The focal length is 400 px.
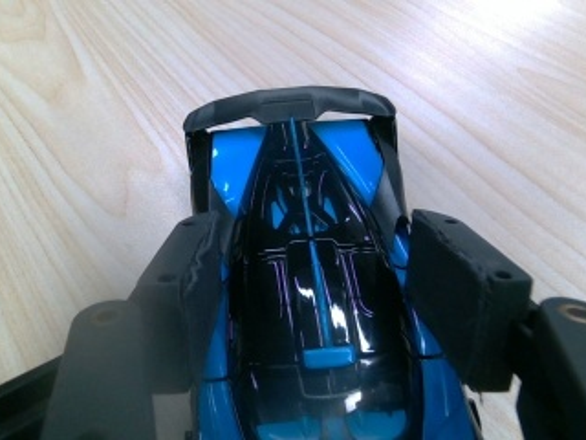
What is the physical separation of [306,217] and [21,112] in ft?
0.526

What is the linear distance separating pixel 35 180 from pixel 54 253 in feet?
0.124

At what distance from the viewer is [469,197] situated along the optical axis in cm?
15.1

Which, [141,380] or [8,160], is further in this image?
[8,160]

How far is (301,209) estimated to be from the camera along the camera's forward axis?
95 mm

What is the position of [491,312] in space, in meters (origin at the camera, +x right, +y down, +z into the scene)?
(0.032, 0.015, 0.066)

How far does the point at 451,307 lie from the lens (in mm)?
74

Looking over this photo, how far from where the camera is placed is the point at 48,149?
0.541 ft

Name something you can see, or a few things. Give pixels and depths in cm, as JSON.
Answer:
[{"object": "toy car", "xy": [310, 303], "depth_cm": 8.2}]

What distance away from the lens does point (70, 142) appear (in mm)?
167

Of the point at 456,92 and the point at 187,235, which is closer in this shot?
the point at 187,235

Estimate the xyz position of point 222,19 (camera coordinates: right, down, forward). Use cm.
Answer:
(-3.8, -10.8, 21.3)

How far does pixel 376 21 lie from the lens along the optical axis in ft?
0.689

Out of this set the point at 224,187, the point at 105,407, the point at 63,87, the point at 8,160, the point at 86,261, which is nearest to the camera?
the point at 105,407

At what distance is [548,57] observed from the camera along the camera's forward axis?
193 millimetres

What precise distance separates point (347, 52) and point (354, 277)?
5.78 inches

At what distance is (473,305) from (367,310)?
2.2 cm

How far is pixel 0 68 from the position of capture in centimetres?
19.4
